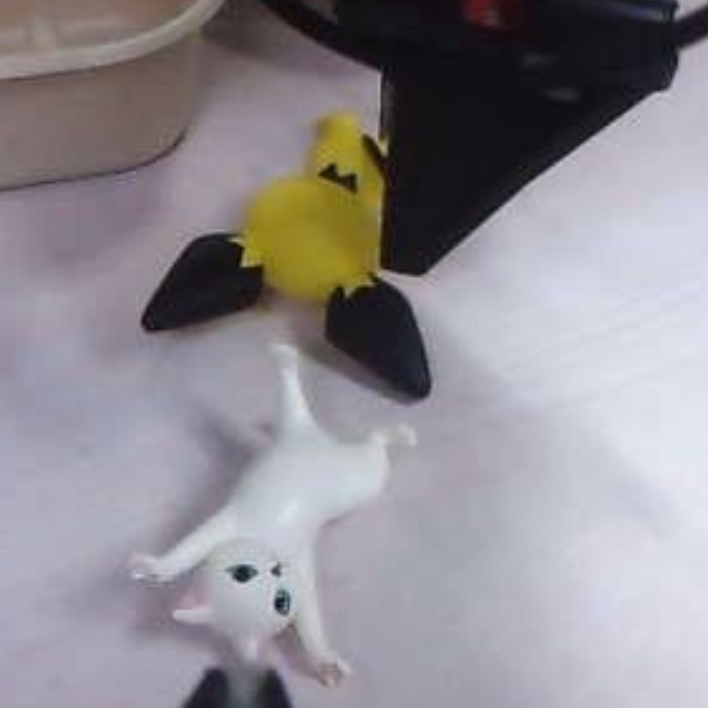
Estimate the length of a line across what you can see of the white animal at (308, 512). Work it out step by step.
Physical size ≈ 4.8 cm
Edges: (227, 635), (356, 442)
Size in the image = sqrt((356 - 227)^2 + (635 - 442)^2) = 232 px
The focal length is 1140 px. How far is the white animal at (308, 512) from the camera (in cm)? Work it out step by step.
Depth = focal length * physical size / size in the image = 1140 * 4.8 / 232 = 23.6 cm
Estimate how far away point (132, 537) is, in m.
0.227
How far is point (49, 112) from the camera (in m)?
0.290
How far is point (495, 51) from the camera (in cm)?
18.1
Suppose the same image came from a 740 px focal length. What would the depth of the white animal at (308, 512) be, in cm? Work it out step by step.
Depth = focal length * physical size / size in the image = 740 * 4.8 / 232 = 15.3 cm
